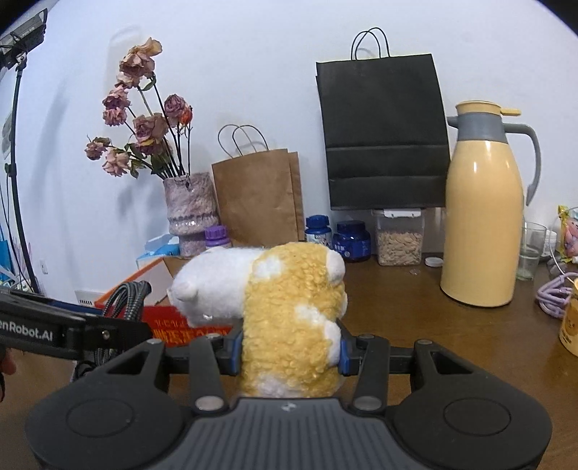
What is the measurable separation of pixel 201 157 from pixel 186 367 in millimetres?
711

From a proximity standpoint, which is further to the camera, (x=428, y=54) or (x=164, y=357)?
(x=428, y=54)

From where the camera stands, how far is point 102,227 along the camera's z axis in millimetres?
869

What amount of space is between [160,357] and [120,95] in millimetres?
617

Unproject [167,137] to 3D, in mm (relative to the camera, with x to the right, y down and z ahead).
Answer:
(-310, -313, 577)

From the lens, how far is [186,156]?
0.667m

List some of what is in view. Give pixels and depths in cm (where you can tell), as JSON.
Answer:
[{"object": "worktop", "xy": [434, 325], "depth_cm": 32.2}, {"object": "cream flask", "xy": [483, 217], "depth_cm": 30.7}, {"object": "plush", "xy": [289, 307], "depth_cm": 11.5}, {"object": "clear glass", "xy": [531, 249]}]

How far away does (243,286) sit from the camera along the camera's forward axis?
0.461 feet

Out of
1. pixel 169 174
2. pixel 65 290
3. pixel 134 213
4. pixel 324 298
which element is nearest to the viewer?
pixel 324 298

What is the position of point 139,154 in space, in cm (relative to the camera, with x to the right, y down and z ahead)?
(-39.8, -28.4, 59.1)

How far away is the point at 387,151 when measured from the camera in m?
0.472

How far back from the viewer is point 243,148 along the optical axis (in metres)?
0.649

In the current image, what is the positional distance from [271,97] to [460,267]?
1.885ft

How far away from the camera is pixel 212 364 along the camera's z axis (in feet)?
0.246

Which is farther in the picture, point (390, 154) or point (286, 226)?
point (286, 226)

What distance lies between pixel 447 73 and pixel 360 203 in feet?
1.421

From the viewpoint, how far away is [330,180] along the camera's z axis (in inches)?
20.36

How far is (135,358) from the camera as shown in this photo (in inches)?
2.96
